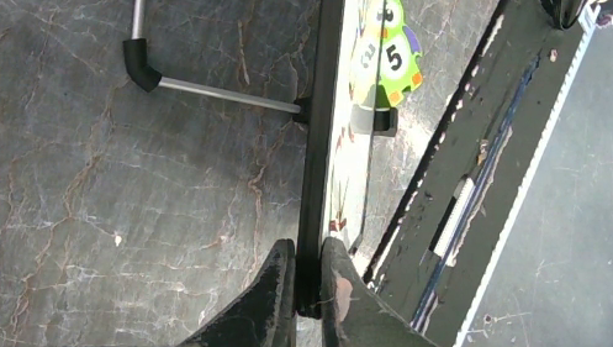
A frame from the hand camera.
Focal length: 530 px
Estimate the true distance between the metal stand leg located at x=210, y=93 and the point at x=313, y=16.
8.6 centimeters.
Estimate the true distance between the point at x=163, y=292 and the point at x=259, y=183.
8.0 centimeters.
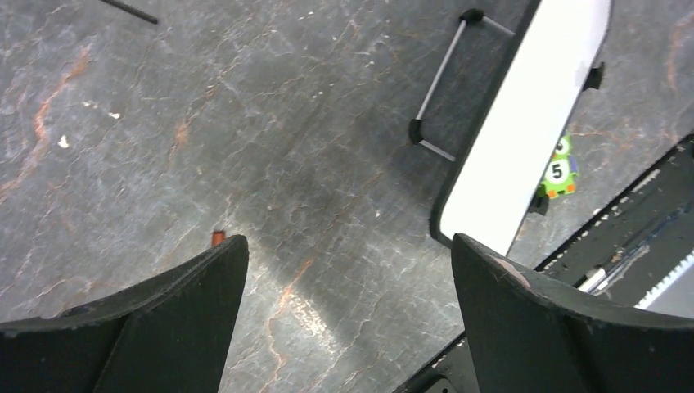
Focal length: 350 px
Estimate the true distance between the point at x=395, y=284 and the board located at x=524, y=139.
18.5 centimeters.
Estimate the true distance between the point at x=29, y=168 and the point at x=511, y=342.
38.4 centimeters.
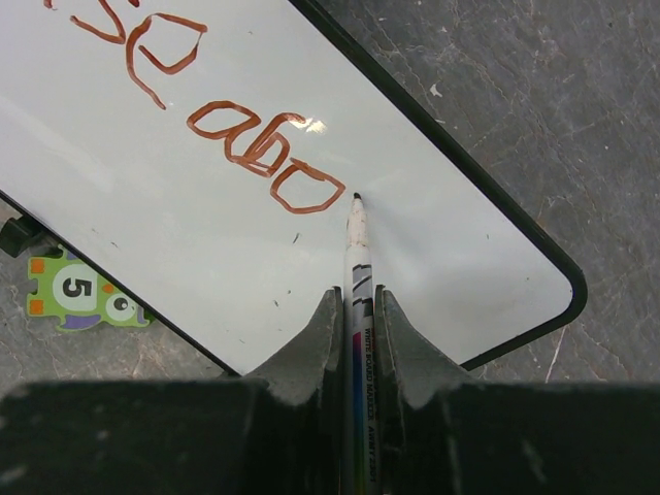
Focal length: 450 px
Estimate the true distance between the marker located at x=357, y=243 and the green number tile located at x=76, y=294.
21.0 centimeters.
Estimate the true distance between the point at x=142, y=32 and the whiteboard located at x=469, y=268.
16.2 centimeters.
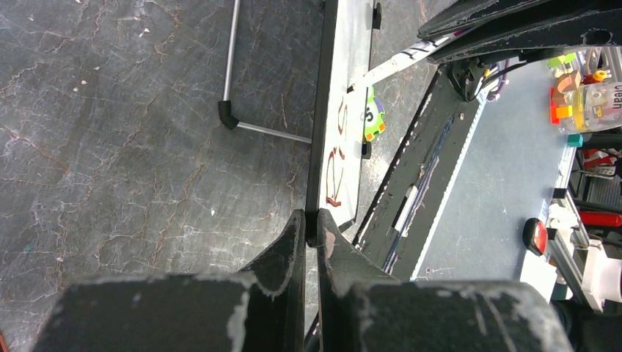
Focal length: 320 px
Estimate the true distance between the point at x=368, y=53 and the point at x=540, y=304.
31.5 centimeters.
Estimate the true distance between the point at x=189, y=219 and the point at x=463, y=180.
42.9 centimeters.
